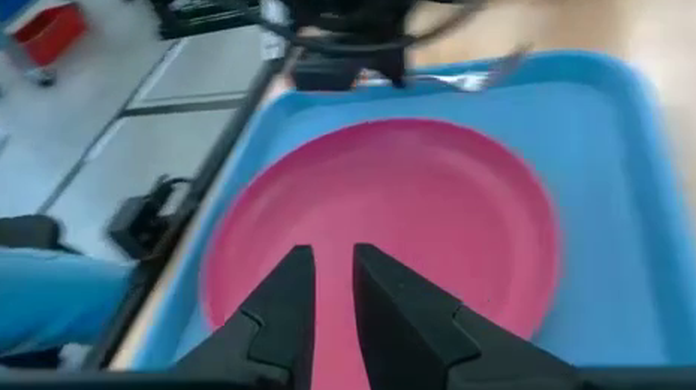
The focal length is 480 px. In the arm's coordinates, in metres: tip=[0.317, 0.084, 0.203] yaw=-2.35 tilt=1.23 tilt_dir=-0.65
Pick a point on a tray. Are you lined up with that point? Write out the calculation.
Tray: pixel (568, 112)
Spot straight below the gripper: below the picture
Gap right in the picture: about 0.159 m
Gap up in the picture: about 0.277 m
Picture right, in the arm's axes = (cos(yaw), sin(yaw)) = (cos(-2.35), sin(-2.35)) = (-0.703, -0.711)
Picture up, in the arm's axes = (-sin(yaw), cos(yaw)) = (0.711, -0.703)
Move = gap right * picture right + gap up * picture up = 0.159 * (-0.703, -0.711) + 0.277 * (0.711, -0.703) = (0.085, -0.308) m
New position = tip + move = (0.317, 0.084) + (0.085, -0.308) = (0.402, -0.224) m
Distance to move = sqrt(0.085^2 + (-0.308)^2) = 0.320 m
Lined up (within 0.02 m)? 0.320 >= 0.02, so no
